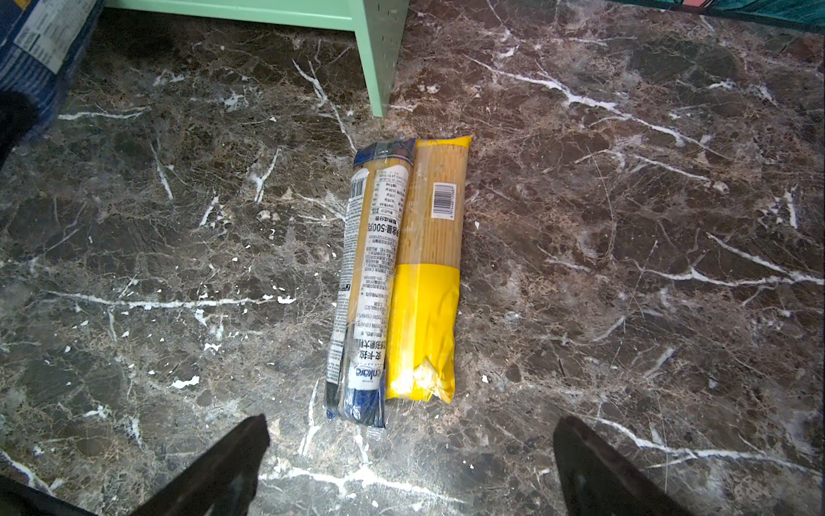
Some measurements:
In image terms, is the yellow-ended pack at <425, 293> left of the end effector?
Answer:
Nope.
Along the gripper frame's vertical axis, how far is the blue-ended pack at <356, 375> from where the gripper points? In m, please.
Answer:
Down 0.114m.
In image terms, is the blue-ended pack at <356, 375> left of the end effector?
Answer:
Yep.
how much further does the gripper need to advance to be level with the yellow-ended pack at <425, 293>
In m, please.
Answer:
0.183m.
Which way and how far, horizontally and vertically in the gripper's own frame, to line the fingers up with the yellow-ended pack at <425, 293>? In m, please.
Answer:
Right 0.019m and down 0.063m.
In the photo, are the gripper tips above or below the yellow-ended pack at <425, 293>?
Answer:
Below.
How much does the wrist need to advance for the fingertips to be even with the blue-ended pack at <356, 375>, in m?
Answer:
0.133m.
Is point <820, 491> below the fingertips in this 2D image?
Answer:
Yep.
